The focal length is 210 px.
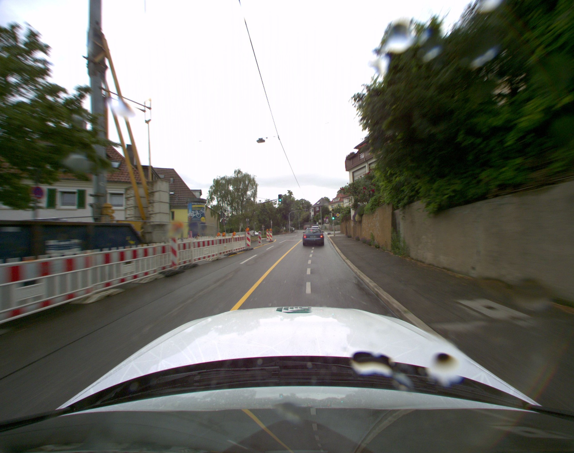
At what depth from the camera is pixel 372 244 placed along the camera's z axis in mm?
13627

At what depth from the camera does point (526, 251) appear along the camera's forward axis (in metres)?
3.94

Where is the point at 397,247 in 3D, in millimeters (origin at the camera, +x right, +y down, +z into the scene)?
(4714, 983, 9533)

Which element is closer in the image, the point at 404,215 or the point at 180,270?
the point at 180,270

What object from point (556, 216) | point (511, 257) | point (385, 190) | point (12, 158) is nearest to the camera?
point (556, 216)

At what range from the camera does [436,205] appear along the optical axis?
6274mm

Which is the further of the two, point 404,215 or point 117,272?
point 404,215

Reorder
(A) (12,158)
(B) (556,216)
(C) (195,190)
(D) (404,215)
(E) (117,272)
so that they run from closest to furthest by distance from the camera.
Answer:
(B) (556,216) → (E) (117,272) → (A) (12,158) → (D) (404,215) → (C) (195,190)

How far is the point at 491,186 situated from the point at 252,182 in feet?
109

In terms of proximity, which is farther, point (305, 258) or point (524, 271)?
point (305, 258)

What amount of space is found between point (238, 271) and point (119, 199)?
16015 millimetres

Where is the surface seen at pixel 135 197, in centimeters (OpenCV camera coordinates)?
(-896, -156, 1238)

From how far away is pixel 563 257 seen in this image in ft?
11.0

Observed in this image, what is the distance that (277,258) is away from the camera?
35.2 ft

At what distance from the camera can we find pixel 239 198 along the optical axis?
35359mm

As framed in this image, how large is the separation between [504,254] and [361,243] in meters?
11.5

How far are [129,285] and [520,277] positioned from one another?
897 centimetres

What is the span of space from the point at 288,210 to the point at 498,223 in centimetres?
5599

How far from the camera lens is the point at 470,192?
5.23m

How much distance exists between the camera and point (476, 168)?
5.30 m

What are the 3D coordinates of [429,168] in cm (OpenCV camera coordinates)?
(446, -180, 692)

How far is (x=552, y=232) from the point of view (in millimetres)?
3540

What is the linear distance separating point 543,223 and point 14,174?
1412 cm
